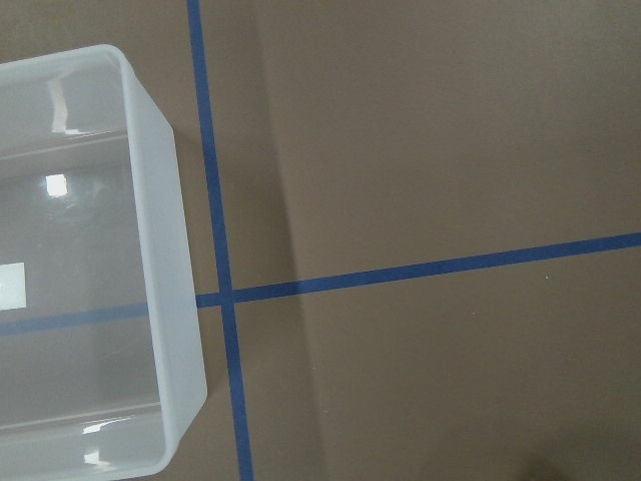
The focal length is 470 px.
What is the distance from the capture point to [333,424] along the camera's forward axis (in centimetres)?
34.3

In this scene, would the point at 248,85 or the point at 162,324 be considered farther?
the point at 248,85

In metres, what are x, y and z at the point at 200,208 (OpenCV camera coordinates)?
(-0.093, -0.027, 0.360)

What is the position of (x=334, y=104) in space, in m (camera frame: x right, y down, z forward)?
(0.010, -0.108, 0.364)

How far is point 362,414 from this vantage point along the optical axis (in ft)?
1.13

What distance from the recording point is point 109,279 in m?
0.36

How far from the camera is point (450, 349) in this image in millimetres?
345

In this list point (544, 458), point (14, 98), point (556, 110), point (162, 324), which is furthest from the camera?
point (556, 110)

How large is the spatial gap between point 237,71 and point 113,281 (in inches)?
7.46

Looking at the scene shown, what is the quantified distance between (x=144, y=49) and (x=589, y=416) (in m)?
0.44

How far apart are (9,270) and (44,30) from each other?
196 mm

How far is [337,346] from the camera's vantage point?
0.35 m

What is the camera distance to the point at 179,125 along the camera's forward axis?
366mm

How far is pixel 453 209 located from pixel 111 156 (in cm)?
26.8

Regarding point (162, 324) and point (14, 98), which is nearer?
point (162, 324)

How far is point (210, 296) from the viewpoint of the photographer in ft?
1.16

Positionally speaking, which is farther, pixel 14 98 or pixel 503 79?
pixel 503 79

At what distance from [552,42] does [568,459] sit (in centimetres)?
31.5

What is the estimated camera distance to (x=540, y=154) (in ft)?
1.17

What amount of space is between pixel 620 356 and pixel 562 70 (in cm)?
22.1

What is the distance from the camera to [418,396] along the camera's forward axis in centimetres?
34.3

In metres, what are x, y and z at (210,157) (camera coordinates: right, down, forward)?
(-0.086, -0.067, 0.363)

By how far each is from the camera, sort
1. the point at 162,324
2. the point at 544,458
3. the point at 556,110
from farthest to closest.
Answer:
the point at 556,110
the point at 544,458
the point at 162,324
